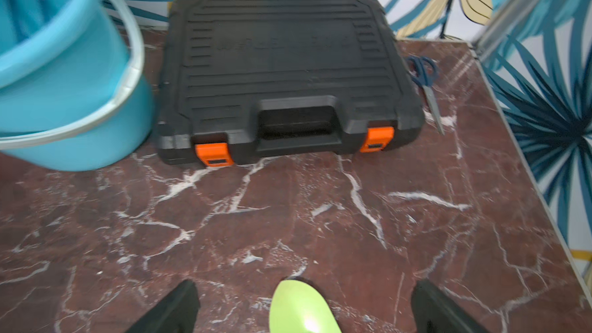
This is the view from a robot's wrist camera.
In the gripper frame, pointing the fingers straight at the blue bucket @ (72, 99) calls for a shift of 227 mm left and 43 mm up.
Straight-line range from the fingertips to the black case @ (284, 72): 284 mm.
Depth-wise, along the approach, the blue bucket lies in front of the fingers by 155 mm.
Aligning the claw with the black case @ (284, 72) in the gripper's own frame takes 31 mm left and 53 mm up.
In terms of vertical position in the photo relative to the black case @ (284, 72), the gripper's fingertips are further down.
